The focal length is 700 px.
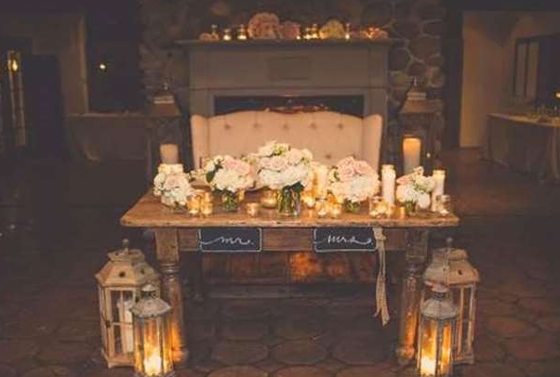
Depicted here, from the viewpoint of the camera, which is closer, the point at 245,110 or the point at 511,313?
the point at 511,313

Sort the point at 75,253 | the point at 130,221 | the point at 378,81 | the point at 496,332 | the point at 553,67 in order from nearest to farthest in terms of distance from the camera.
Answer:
the point at 130,221
the point at 496,332
the point at 75,253
the point at 378,81
the point at 553,67

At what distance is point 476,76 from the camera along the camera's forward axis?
1374 centimetres

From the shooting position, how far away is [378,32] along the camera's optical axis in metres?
7.63

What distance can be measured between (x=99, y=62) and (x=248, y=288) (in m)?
9.93

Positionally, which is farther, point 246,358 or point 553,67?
point 553,67

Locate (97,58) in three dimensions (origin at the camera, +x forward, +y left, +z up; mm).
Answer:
(13770, 3580, 2560)

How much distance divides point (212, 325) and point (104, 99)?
1029 centimetres

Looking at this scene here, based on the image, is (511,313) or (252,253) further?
(252,253)

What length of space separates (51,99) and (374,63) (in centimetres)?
747

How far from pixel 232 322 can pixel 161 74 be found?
4.23 m

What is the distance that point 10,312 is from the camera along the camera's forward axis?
4.74 meters

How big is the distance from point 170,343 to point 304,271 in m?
1.87

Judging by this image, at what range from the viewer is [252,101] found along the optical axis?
7.94 meters

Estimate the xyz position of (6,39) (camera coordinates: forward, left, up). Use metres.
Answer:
(12.50, 4.86, 2.65)

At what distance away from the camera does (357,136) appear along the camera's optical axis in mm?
6009

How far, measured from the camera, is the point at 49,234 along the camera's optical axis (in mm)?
6930

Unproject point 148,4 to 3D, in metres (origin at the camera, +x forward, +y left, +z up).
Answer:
(7.90, 1.48, 2.08)

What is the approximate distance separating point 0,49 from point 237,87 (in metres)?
6.58

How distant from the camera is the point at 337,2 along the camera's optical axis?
7764 millimetres

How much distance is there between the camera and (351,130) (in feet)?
19.7

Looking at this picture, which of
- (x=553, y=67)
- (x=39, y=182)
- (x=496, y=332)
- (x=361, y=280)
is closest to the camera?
(x=496, y=332)

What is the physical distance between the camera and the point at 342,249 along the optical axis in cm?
365
